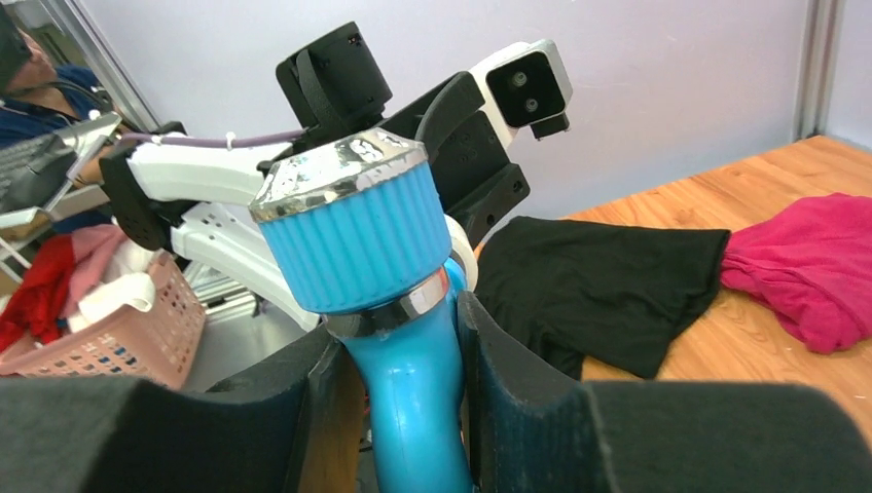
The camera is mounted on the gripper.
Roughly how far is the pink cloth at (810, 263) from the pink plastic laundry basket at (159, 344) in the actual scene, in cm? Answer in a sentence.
Measured point to point, the pink cloth at (810, 263) and the pink plastic laundry basket at (159, 344) are 85.5 centimetres apart.
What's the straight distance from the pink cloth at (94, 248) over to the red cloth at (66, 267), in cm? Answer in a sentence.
The Euclidean distance from the pink cloth at (94, 248) to the red cloth at (66, 267) measures 4.5 centimetres.
